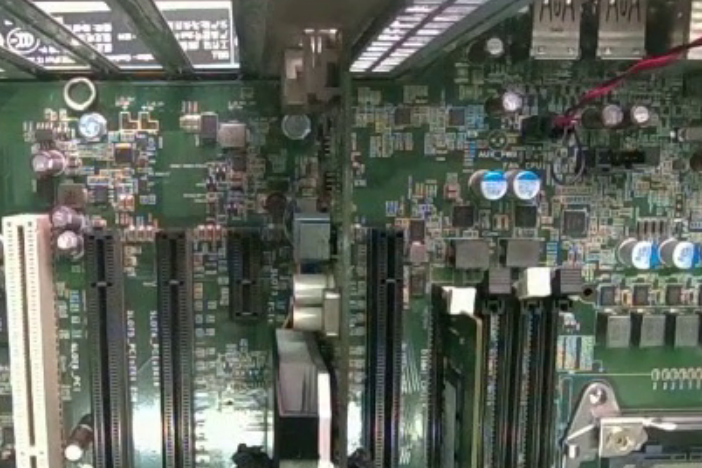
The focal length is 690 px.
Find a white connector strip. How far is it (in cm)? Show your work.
Pixel: (27, 255)
Edge pixels: (11, 366), (57, 363)
Size in pixels = sqrt((57 - 11)^2 + (366 - 363)^2) = 46 px
True size ≈ 1.2 cm
Depth = focal length * true size / size in pixels = 690 * 1.2 / 46 = 18.0 cm
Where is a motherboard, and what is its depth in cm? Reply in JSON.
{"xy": [566, 323], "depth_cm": 20.8}
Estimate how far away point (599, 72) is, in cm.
19.7
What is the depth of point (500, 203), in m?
0.203
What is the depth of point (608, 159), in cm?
19.6
